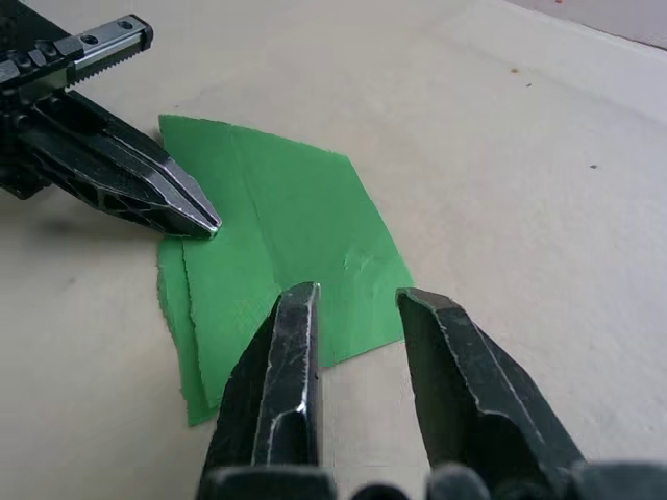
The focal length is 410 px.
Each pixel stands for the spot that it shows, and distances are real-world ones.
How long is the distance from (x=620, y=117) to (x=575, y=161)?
0.166 ft

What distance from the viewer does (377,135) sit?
0.668 ft

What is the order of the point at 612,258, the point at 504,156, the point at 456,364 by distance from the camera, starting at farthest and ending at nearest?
the point at 504,156 > the point at 612,258 > the point at 456,364

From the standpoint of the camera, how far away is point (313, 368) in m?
0.066

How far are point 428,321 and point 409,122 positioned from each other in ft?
0.508

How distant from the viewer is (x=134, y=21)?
0.486 ft

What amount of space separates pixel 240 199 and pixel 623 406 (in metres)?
0.155

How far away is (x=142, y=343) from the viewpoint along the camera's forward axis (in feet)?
0.445

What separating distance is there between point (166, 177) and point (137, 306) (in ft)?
0.158

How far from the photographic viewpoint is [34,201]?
6.88 inches

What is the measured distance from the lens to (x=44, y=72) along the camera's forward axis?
0.127 metres

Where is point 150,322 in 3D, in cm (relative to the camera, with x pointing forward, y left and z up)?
(14.0, 6.3, -2.6)

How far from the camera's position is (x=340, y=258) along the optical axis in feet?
0.510

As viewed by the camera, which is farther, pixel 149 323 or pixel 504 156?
pixel 504 156

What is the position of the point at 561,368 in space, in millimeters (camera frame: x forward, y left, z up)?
(132, -74, -40)

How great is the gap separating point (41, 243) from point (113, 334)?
59 mm

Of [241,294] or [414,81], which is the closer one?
[241,294]

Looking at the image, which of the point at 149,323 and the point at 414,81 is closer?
the point at 149,323

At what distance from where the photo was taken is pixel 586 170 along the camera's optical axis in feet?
0.619

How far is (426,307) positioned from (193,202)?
4.19 inches

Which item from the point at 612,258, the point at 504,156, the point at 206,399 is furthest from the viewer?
the point at 504,156

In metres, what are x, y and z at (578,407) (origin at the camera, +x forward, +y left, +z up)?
(0.124, -0.075, -0.049)

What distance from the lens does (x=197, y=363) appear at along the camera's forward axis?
0.129m
